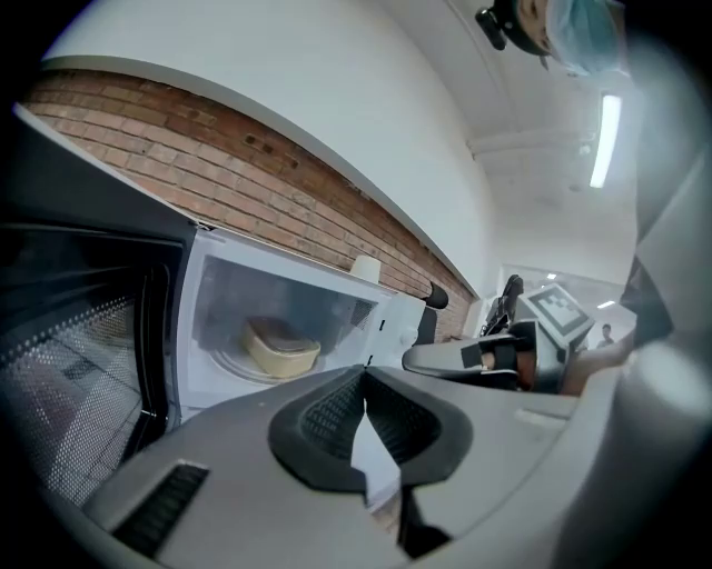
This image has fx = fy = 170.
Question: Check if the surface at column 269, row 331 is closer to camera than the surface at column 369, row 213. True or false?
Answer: True

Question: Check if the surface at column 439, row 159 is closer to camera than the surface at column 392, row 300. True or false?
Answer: False

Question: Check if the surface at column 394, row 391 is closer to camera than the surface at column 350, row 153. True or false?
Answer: True

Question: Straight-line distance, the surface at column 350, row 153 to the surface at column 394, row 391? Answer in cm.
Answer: 74.0 cm

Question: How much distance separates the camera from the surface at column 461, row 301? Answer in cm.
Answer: 210.2 cm

